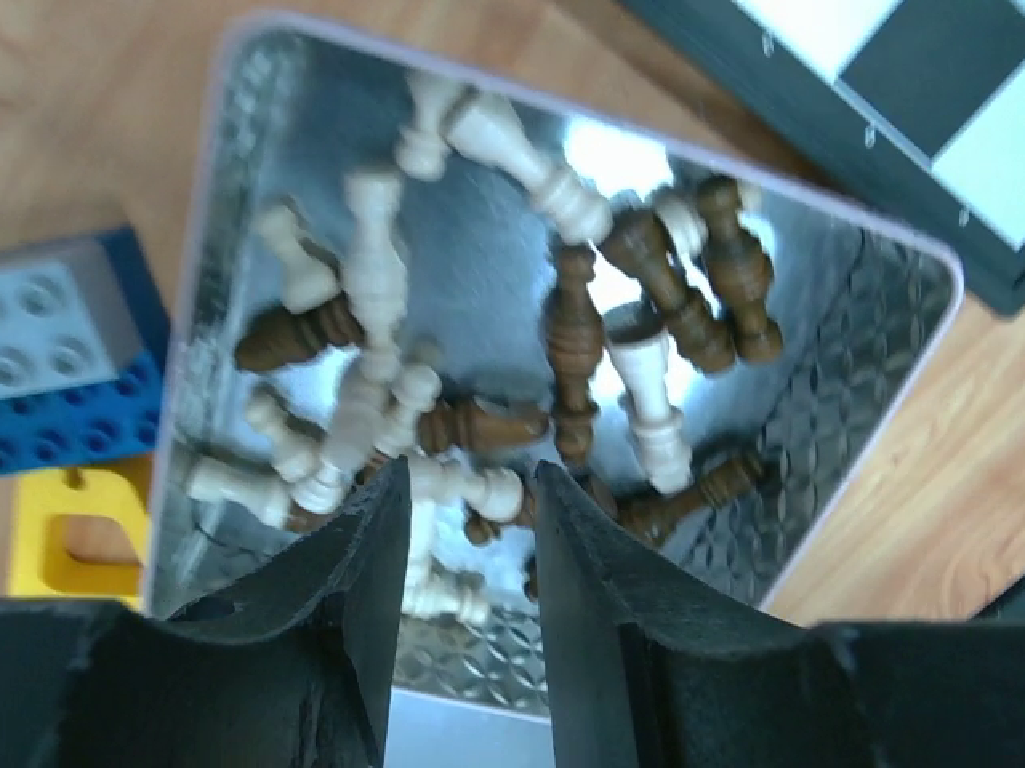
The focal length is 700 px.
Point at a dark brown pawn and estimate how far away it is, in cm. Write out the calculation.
Position in the image: (737, 263)
Opposite edges: (710, 280), (767, 258)
Apparent size = sqrt((767 - 710)^2 + (280 - 258)^2) = 61 px
Actual size ≈ 1.5 cm
Depth = focal length * actual size / apparent size = 700 * 1.5 / 61 = 17.2 cm
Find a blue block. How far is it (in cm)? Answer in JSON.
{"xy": [82, 424], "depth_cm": 20.2}
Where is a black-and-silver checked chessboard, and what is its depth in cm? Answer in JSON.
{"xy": [958, 103], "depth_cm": 16.5}
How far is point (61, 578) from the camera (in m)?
0.242
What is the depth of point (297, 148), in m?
0.186
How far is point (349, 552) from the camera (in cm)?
9.2
